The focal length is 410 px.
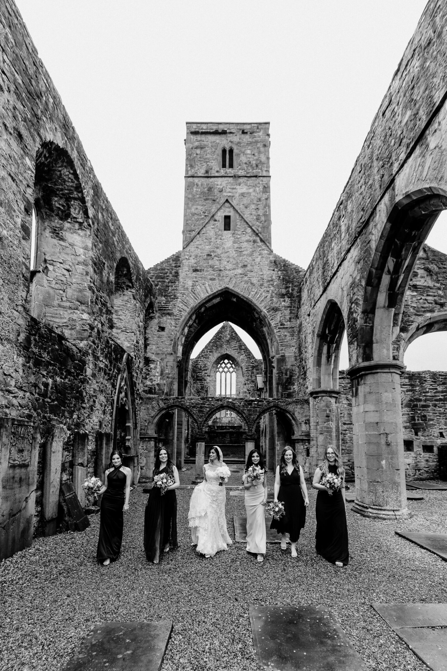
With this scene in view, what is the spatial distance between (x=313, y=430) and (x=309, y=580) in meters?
9.43

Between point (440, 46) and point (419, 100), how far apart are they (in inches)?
27.8

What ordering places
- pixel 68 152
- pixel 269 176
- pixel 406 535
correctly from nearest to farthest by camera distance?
pixel 406 535 → pixel 68 152 → pixel 269 176

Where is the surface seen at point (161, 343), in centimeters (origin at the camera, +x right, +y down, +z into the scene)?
(-246, 32, 1611)

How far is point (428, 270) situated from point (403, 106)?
7.77 meters

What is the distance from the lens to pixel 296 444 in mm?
14438

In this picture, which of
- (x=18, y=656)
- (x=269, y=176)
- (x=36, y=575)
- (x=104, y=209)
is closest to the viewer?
(x=18, y=656)

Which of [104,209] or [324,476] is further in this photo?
[104,209]

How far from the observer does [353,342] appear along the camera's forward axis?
29.3 ft

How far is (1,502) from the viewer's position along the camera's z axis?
486cm

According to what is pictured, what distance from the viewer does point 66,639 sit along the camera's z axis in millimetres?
3182

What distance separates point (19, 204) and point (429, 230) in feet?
22.8

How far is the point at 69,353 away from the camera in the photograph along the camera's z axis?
286 inches

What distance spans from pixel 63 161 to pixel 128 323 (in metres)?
6.16

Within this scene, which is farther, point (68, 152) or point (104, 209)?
point (104, 209)

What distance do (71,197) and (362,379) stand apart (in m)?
7.18

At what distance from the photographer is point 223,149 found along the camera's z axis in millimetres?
22562

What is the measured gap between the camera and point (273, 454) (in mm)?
17891

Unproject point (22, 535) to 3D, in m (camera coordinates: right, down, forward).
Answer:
(-2.62, 2.61, 5.29)

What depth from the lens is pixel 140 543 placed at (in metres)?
5.92

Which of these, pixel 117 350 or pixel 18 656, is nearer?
pixel 18 656

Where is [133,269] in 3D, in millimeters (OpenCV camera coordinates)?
(-2801, -2040, 12617)

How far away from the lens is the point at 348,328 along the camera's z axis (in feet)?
30.8
